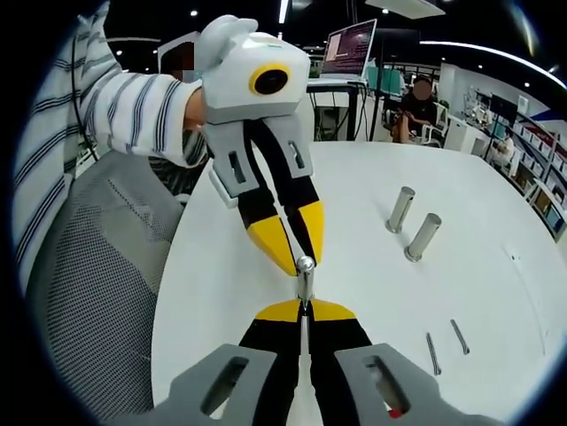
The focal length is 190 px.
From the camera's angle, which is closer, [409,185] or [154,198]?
[154,198]

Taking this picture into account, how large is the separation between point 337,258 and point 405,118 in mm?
1956

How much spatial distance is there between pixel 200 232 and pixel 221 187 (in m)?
0.157

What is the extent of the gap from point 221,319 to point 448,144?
3.623 meters

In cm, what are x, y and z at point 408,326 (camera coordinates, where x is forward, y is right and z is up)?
(14.1, 11.5, -11.1)

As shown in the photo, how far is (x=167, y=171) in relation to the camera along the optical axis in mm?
656

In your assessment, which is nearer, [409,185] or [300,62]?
[300,62]

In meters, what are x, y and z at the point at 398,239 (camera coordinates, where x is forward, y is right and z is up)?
(0.228, 0.140, -0.030)

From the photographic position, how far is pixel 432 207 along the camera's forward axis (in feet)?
0.912

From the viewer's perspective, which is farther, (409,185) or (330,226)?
(409,185)

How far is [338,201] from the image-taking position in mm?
291

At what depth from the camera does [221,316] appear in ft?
0.522

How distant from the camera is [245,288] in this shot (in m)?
0.184

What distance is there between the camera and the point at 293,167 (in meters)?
0.144

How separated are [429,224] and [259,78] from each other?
20.6 cm

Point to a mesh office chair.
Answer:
(97, 256)

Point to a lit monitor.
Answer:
[347, 49]

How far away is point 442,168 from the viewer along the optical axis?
1.328 feet

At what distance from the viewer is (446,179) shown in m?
0.357
